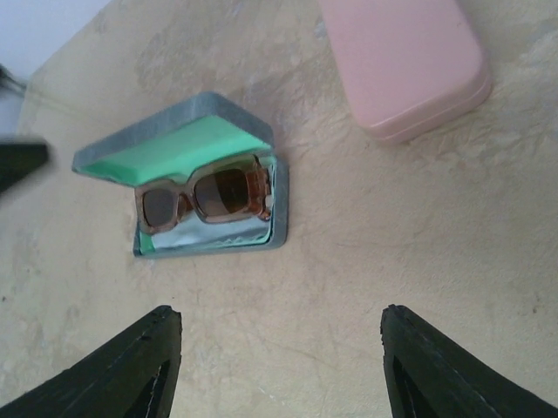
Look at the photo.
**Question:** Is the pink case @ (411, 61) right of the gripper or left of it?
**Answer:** Right

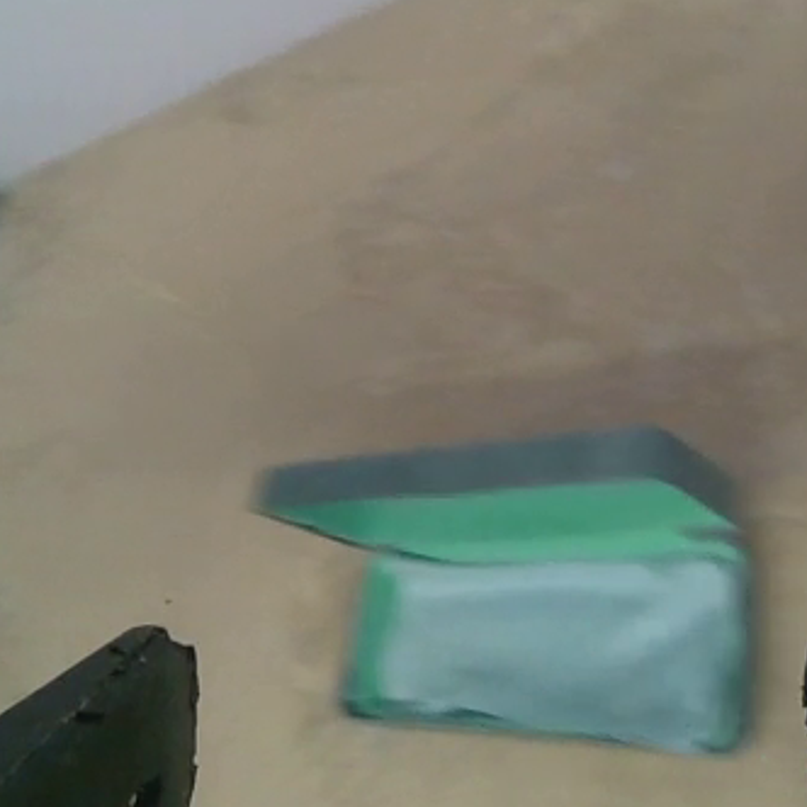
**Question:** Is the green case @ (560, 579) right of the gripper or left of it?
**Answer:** Right

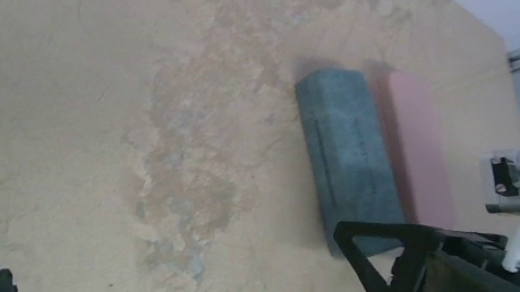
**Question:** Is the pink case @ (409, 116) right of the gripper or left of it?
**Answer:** Right

